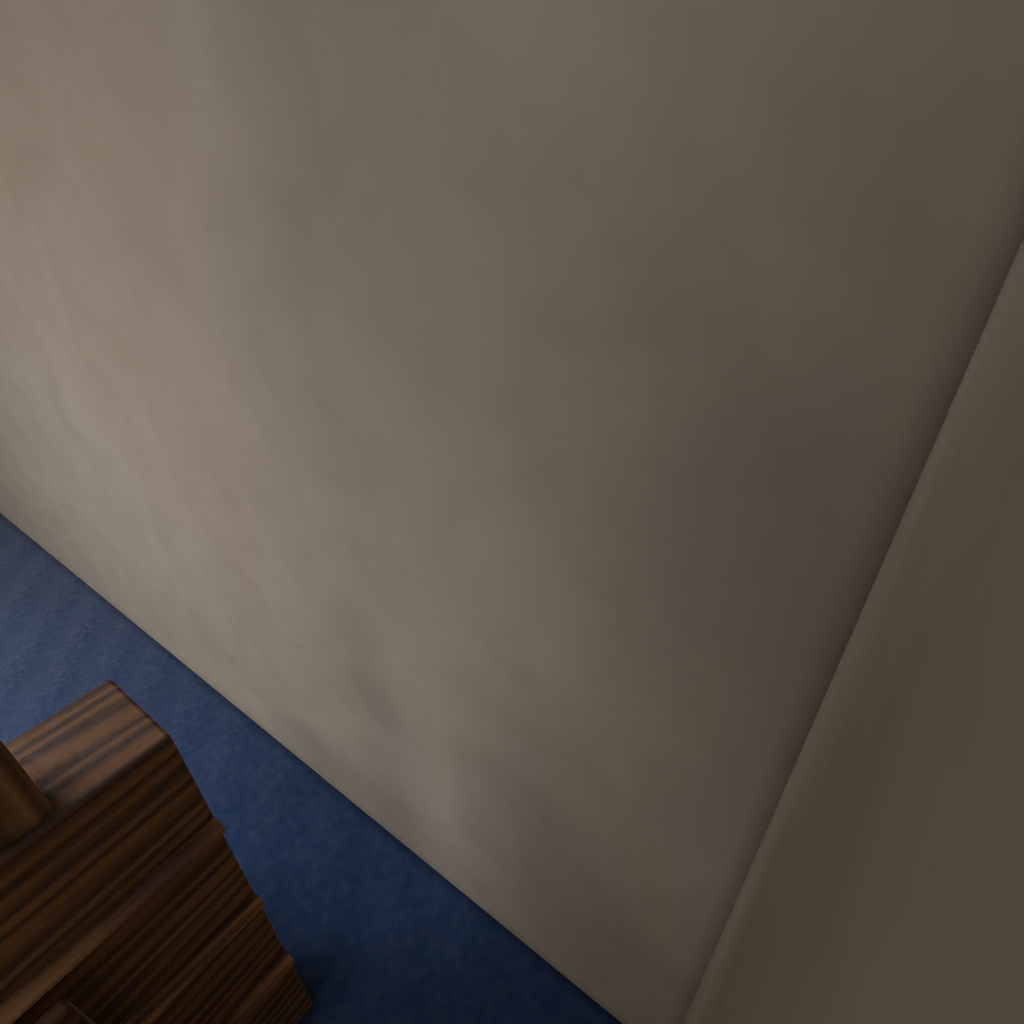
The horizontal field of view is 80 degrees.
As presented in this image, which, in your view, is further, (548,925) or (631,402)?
(548,925)

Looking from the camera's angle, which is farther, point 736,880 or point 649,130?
point 736,880

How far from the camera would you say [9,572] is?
386.1cm

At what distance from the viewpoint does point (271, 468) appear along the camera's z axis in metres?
1.608

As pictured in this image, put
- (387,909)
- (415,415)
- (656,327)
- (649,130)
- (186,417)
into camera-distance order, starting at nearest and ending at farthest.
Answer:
(649,130) → (656,327) → (415,415) → (186,417) → (387,909)

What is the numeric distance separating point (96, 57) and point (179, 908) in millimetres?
1808

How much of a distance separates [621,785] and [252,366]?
1.267m

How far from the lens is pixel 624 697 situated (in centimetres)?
118.5

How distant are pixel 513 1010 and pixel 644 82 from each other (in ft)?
8.181

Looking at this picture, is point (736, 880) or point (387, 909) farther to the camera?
point (387, 909)

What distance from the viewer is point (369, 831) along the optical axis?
2.487 metres

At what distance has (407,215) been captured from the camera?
0.947m

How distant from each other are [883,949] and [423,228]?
3.288ft

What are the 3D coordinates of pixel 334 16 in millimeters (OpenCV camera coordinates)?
(-250, -698, 859)

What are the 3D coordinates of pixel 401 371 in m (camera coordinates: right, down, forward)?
(-0.204, -0.259, 1.125)

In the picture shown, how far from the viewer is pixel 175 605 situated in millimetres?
2792

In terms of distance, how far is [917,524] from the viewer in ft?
1.388

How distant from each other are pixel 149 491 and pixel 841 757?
8.168 feet

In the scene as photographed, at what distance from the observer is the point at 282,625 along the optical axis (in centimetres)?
210.1

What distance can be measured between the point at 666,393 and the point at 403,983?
2222 millimetres

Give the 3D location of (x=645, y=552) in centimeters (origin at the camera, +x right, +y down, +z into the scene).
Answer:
(21.5, 6.5, 98.1)

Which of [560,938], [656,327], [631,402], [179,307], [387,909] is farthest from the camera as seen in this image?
[387,909]

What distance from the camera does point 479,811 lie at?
1.851 meters
